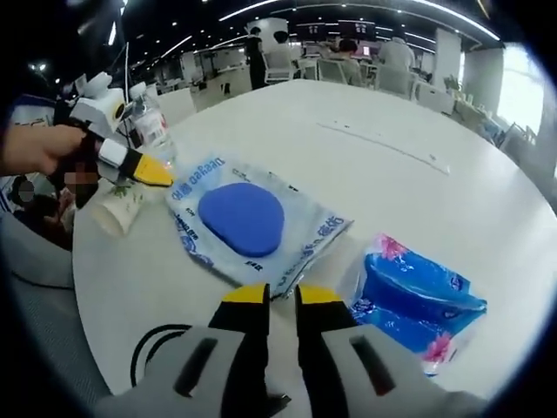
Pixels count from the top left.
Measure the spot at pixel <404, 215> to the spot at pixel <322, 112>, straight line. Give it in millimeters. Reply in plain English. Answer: Around 351 millimetres, point to point.
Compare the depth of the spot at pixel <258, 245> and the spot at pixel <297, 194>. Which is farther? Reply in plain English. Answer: Probably the spot at pixel <297, 194>.
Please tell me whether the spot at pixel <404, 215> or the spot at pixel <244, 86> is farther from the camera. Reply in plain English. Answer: The spot at pixel <244, 86> is the more distant one.
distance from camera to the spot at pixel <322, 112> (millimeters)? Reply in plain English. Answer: 426 millimetres.
